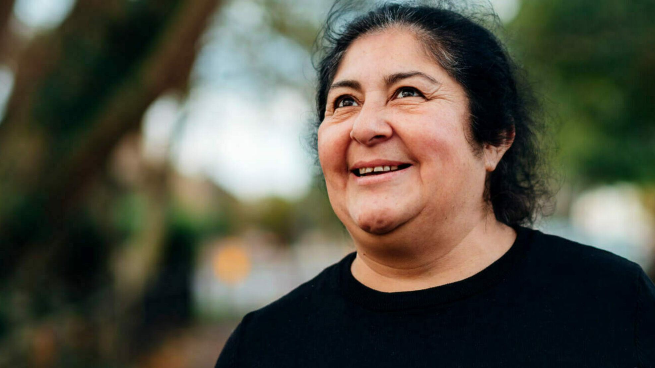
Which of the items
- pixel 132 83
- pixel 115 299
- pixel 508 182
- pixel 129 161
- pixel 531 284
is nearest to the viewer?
pixel 531 284

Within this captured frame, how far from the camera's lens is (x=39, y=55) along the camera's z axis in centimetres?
595

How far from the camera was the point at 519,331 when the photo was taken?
5.04 ft

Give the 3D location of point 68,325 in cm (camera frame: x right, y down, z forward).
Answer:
(-204, 111, 555)

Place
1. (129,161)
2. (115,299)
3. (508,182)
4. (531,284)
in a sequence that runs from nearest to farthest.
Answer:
(531,284), (508,182), (115,299), (129,161)

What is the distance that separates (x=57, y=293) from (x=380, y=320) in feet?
14.7

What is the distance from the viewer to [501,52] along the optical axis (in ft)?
6.17

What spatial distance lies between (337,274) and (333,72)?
0.56m

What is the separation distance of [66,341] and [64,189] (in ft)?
4.08

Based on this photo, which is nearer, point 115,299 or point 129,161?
point 115,299

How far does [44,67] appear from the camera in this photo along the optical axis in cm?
553

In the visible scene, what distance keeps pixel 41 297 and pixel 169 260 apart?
6805 millimetres

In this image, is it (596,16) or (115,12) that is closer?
(115,12)

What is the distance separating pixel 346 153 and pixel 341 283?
345 mm

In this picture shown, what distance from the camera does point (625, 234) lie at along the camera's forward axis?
47.4 meters

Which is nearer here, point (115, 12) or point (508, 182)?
point (508, 182)

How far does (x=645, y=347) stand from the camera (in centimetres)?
151

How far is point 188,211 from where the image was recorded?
44.4 feet

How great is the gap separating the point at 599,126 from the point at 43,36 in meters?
9.47

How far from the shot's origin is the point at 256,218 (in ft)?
103

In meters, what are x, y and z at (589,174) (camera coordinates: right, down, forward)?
(7.39, -0.27, 19.49)

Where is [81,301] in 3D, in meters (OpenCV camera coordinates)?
(-2.26, 1.08, 6.49)

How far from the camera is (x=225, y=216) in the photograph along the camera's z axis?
1883cm
